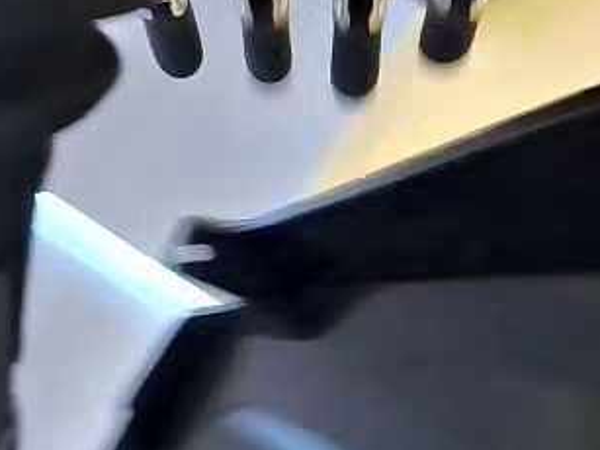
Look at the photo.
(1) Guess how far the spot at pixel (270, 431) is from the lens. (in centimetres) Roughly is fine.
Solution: About 25 cm.
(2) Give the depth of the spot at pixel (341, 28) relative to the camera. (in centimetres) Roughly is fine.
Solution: About 15 cm.
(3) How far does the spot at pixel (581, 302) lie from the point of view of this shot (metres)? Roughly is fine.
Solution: About 0.19 m.
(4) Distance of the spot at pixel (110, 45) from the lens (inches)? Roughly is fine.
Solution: About 3 in.
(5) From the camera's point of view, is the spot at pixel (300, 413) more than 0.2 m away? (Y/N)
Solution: Y.
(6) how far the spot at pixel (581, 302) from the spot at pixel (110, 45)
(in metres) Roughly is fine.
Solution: About 0.16 m.
